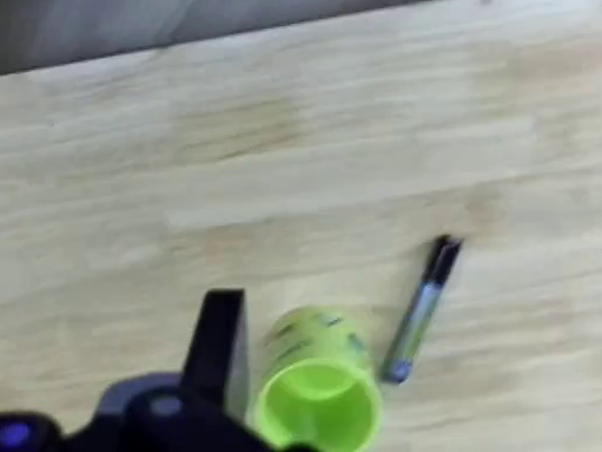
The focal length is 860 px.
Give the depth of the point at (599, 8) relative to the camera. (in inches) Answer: Approximately 23.6 inches.
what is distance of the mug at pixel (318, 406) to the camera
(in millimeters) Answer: Approximately 679 millimeters.
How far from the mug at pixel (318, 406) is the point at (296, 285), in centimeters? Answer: Approximately 9.8 centimeters.
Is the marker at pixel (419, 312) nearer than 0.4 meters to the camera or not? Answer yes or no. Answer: No.
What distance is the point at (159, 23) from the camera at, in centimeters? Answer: Approximately 131.4 centimeters.
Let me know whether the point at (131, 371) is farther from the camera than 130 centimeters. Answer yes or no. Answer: No.
